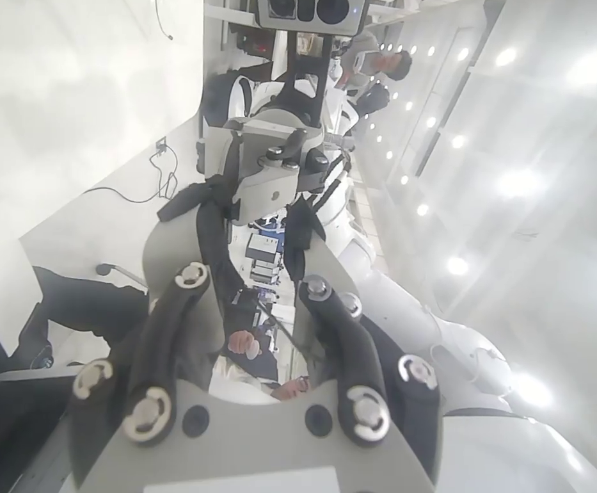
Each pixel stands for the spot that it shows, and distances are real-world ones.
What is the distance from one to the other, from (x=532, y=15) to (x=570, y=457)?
6271 mm

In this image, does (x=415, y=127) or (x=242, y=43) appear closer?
(x=242, y=43)

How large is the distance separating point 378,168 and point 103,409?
7.151m

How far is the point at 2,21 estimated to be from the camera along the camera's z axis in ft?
0.488

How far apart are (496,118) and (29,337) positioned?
19.740ft

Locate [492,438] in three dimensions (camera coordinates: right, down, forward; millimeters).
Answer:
(225, 223, 397)

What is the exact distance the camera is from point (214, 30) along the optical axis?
1.937 m

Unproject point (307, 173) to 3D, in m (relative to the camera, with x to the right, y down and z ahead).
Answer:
(0.004, -0.046, 0.171)

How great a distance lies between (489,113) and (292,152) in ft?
19.710

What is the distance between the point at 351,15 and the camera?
0.149 meters

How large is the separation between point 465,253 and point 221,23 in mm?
4920

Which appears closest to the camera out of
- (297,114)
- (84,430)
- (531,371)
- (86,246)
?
(84,430)

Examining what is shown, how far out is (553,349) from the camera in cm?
406.5

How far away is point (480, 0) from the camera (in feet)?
16.216

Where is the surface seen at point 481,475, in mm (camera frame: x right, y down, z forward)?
(191, 240, 361)

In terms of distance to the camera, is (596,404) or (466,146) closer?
(596,404)

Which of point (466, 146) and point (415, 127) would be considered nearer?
point (466, 146)

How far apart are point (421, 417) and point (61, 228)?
141.7 centimetres

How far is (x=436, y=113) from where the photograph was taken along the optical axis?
5.698 m

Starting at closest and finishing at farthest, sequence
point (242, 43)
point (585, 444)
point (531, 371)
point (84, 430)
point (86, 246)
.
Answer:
point (84, 430)
point (86, 246)
point (242, 43)
point (585, 444)
point (531, 371)

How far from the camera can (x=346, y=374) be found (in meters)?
0.072

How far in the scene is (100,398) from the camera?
6.5 cm

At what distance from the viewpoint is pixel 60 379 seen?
0.538 m
